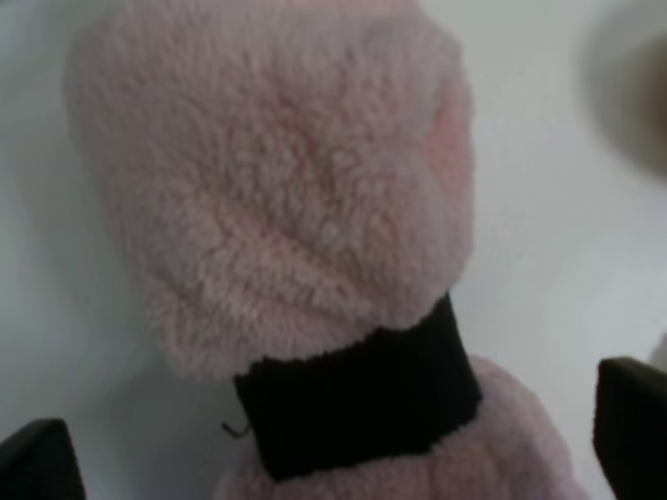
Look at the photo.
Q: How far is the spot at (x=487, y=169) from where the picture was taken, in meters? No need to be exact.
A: 0.19
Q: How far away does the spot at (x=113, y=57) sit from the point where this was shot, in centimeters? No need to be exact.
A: 10
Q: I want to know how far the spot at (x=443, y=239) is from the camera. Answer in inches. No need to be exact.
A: 4
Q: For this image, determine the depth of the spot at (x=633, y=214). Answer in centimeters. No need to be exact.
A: 19
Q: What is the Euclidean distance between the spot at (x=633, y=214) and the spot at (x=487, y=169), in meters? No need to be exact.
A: 0.05
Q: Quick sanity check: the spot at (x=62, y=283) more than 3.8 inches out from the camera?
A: Yes.
